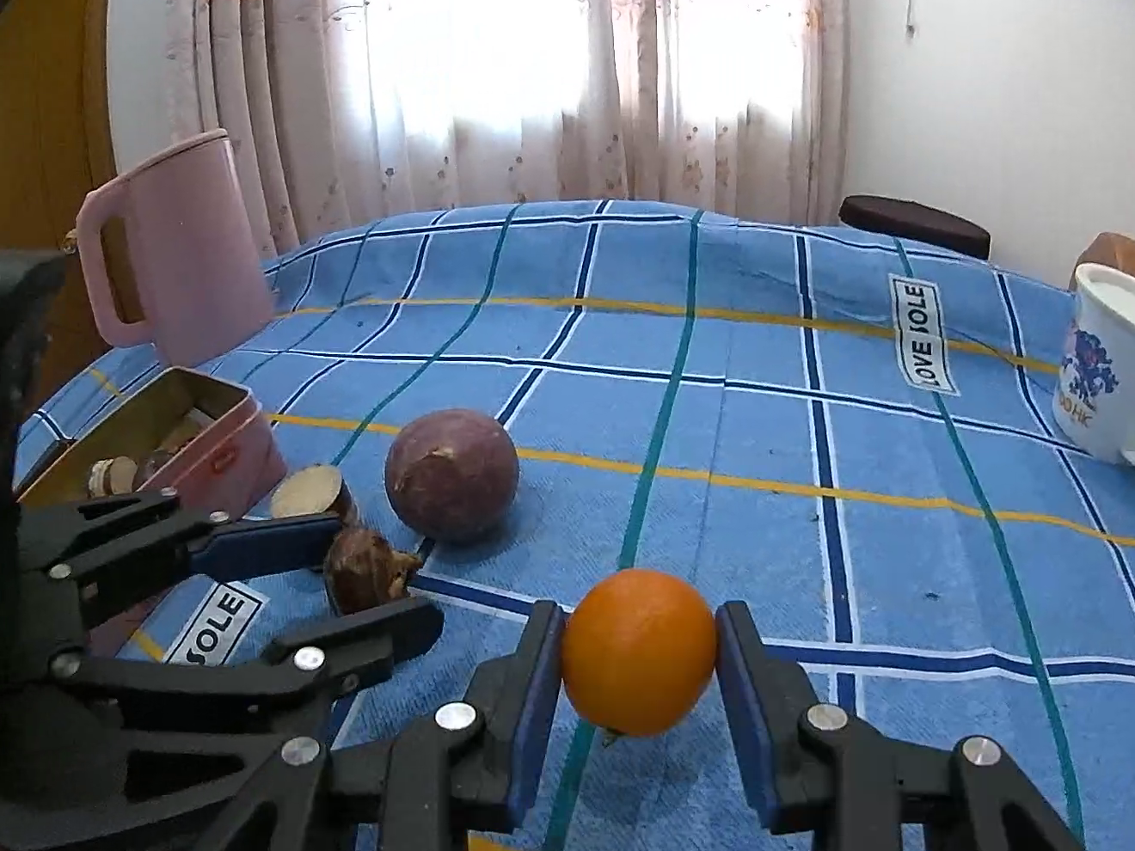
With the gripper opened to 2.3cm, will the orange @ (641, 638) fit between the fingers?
no

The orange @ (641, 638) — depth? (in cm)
It's roughly 10.7cm from the lens.

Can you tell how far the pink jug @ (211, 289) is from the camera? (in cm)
The camera is 34.4cm from the pink jug @ (211, 289).

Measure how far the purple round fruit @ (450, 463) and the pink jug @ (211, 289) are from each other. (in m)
Approximately 0.409m.

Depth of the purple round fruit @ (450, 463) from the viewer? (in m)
About 0.168m.

